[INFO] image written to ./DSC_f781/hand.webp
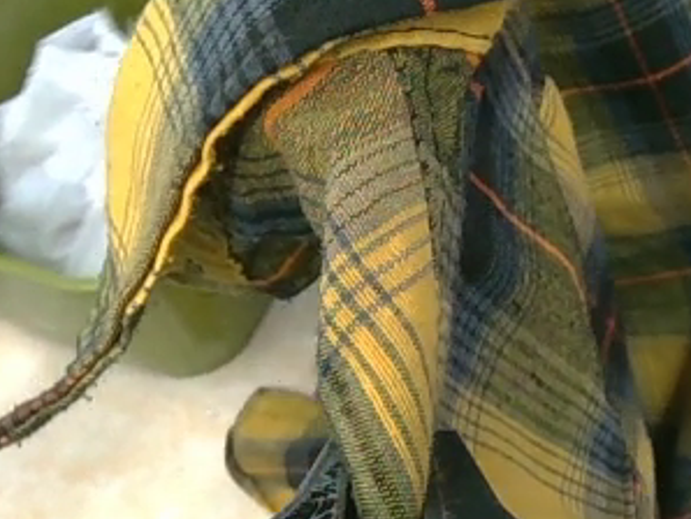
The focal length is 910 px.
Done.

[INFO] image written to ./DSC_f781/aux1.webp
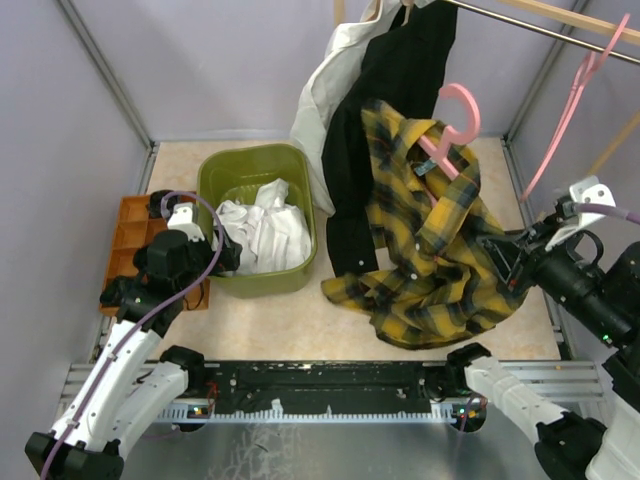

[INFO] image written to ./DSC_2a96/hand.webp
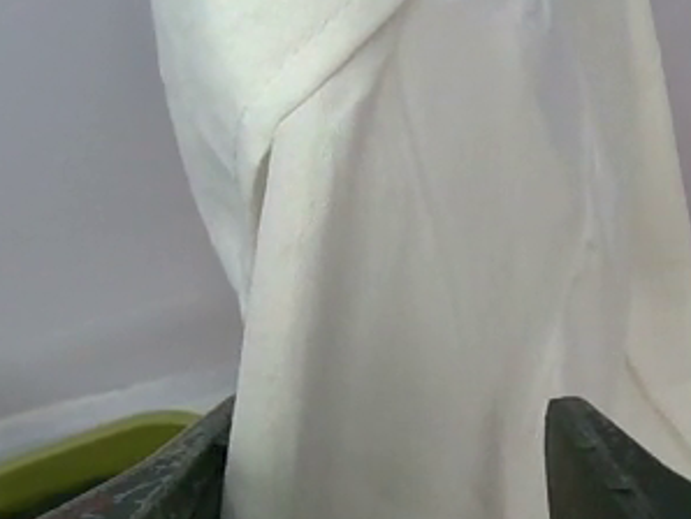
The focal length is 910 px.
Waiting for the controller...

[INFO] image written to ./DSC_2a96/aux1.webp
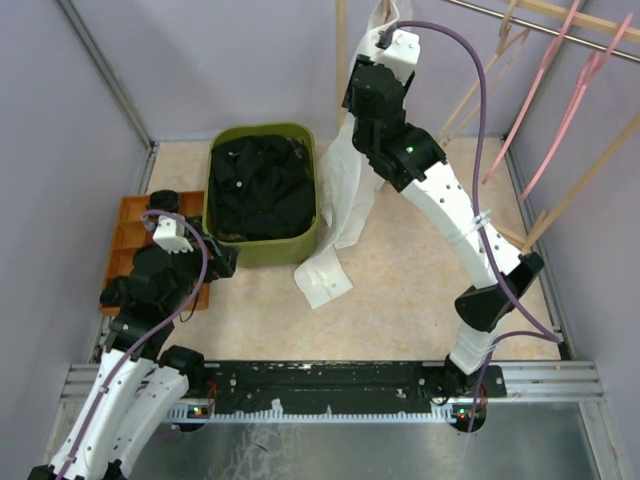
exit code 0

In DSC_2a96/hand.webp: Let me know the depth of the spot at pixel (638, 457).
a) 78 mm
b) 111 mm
b

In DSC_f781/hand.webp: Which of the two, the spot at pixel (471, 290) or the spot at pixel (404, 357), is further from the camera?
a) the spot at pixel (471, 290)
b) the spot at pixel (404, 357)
a

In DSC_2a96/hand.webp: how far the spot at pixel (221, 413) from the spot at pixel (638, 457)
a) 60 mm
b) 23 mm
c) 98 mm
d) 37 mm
a

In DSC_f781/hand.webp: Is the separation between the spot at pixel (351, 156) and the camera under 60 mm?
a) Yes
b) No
b

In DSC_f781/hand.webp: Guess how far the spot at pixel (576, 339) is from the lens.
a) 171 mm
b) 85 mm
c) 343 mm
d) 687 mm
a

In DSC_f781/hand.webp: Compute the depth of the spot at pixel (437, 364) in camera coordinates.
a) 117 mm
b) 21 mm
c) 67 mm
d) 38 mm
a

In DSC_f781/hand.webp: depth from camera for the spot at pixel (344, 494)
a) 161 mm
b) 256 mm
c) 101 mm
c

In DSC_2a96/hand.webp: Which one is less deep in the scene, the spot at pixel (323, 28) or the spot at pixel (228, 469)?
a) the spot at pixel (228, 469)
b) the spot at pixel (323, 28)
a

